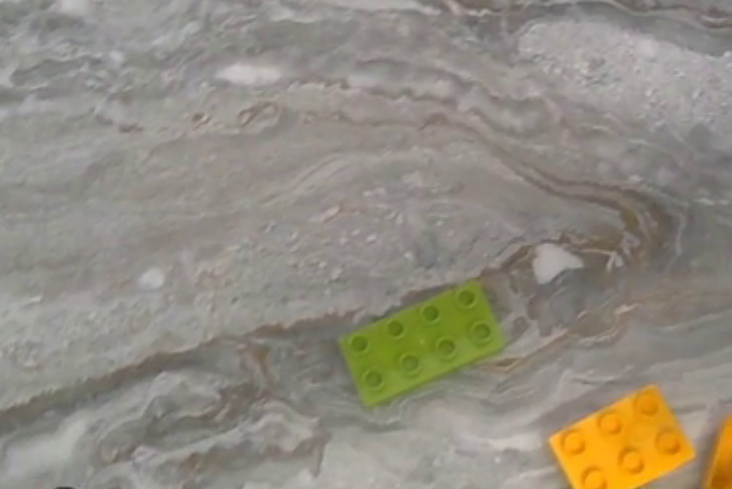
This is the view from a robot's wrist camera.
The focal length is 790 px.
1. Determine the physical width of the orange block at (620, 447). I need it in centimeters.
I'd say 3.1 cm.
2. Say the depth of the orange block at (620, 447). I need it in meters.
The orange block at (620, 447) sits about 0.299 m away.
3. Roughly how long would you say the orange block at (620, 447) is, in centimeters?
It comes to about 4.7 cm.
